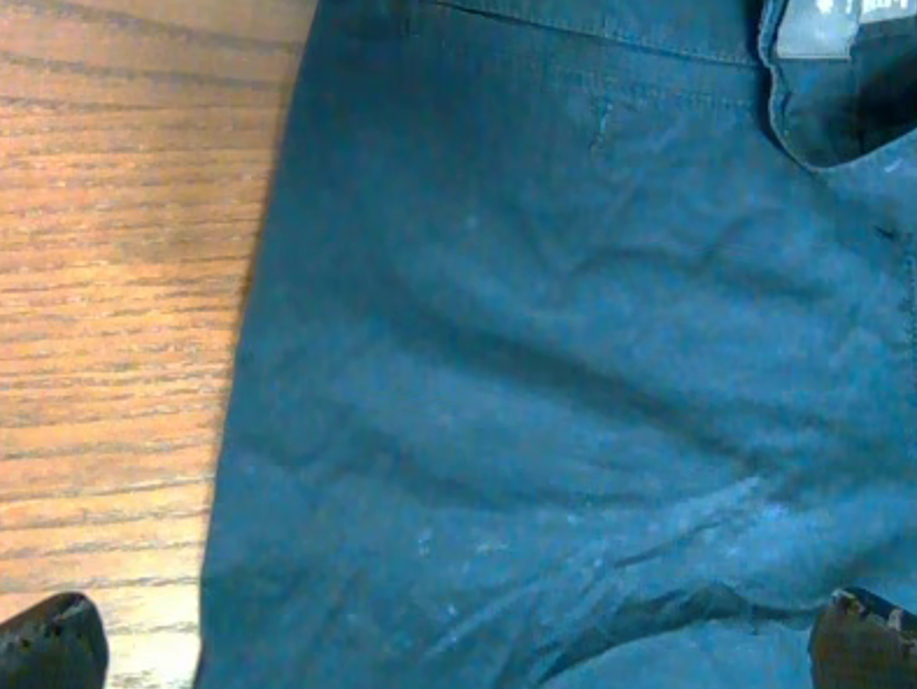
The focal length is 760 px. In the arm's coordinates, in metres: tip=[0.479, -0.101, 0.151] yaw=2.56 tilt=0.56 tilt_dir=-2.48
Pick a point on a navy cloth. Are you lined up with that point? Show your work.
Navy cloth: pixel (722, 341)
Where the gripper would land: (363, 497)
Gap right in the picture ≈ 0.129 m
Gap up in the picture ≈ 0.055 m
Picture right, in the arm's axes = (cos(yaw), sin(yaw)) = (cos(2.56), sin(2.56)) = (-0.836, 0.549)
Picture up, in the arm's axes = (-sin(yaw), cos(yaw)) = (-0.549, -0.836)
Move = gap right × picture right + gap up × picture up = 0.129 × (-0.836, 0.549) + 0.055 × (-0.549, -0.836) = (-0.138, 0.025) m
Goal = tip + move = (0.479, -0.101) + (-0.138, 0.025) = (0.341, -0.076) m
Distance to move = √((-0.138)² + 0.025²) = 0.140 m
Lined up (within 0.02 m)? 0.140 ≥ 0.02, so no
